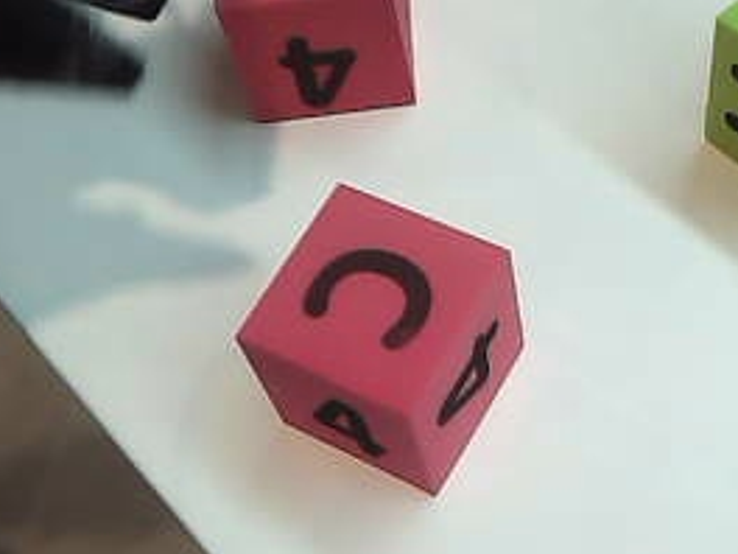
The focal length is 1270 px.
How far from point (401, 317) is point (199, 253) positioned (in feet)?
0.34

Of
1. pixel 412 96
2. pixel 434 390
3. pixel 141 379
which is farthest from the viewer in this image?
pixel 412 96

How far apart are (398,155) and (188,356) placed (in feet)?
0.29

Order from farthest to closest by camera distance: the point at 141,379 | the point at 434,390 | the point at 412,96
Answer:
the point at 412,96 > the point at 141,379 > the point at 434,390

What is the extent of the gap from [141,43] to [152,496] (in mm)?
805

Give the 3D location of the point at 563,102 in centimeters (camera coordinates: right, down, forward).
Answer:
(6.0, -5.3, 39.4)

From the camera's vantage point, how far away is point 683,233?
1.189 ft

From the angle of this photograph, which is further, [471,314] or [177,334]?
[177,334]

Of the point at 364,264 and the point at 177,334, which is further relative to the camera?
the point at 177,334

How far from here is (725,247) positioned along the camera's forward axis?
0.36 m

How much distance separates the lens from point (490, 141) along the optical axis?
391 mm

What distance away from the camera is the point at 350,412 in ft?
1.03

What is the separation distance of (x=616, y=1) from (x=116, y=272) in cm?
17.9

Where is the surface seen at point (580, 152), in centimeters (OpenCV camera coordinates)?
(6.3, -3.7, 38.4)

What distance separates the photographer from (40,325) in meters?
0.39

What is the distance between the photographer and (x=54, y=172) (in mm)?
414

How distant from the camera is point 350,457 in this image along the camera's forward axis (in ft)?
1.12

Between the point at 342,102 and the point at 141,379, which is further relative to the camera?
the point at 342,102

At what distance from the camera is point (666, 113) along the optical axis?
385 millimetres

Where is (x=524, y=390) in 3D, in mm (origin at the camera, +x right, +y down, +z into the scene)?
(42, 31, 345)

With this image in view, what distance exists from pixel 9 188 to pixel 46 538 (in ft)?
2.74

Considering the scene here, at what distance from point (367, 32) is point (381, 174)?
0.140 feet

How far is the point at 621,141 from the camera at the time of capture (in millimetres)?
383
